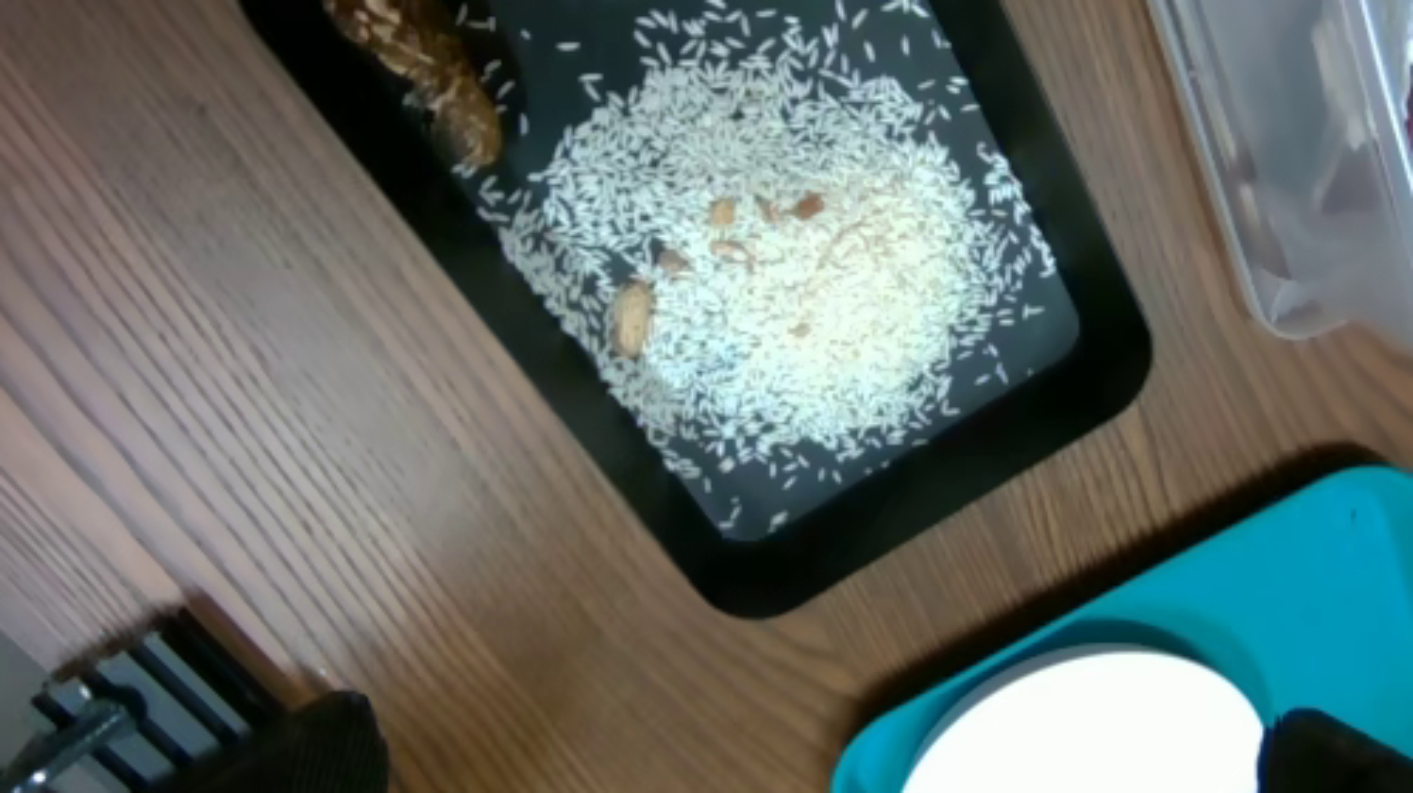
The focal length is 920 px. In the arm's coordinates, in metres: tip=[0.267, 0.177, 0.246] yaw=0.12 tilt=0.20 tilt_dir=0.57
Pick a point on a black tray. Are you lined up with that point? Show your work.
Black tray: pixel (757, 576)
Where the gripper would land: (701, 265)
Error right in the picture ≈ 0.016 m
Error up in the picture ≈ -0.123 m
Picture right, in the arm's axes = (cos(yaw), sin(yaw)) = (cos(0.12), sin(0.12)) = (0.993, 0.120)
Picture up, in the arm's axes = (-sin(yaw), cos(yaw)) = (-0.120, 0.993)
Move = error right · picture right + error up · picture up = 0.016 · (0.993, 0.120) + (-0.123) · (-0.120, 0.993) = (0.031, -0.120) m
New position = tip + move = (0.267, 0.177) + (0.031, -0.120) = (0.298, 0.057) m
Length of the move = √(0.031² + (-0.120)²) = 0.124 m
Lined up (within 0.02 m)? 0.124 ≥ 0.02, so no
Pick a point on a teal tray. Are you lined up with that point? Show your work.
Teal tray: pixel (1312, 604)
Where the gripper would land: (701, 265)
Error right in the picture ≈ 0.280 m
Error up in the picture ≈ -0.171 m
Picture right, in the arm's axes = (cos(yaw), sin(yaw)) = (cos(0.12), sin(0.12)) = (0.993, 0.120)
Picture up, in the arm's axes = (-sin(yaw), cos(yaw)) = (-0.120, 0.993)
Move = error right · picture right + error up · picture up = 0.280 · (0.993, 0.120) + (-0.171) · (-0.120, 0.993) = (0.299, -0.136) m
New position = tip + move = (0.267, 0.177) + (0.299, -0.136) = (0.566, 0.041) m
Length of the move = √(0.299² + (-0.136)²) = 0.328 m
Lined up (within 0.02 m)? 0.328 ≥ 0.02, so no
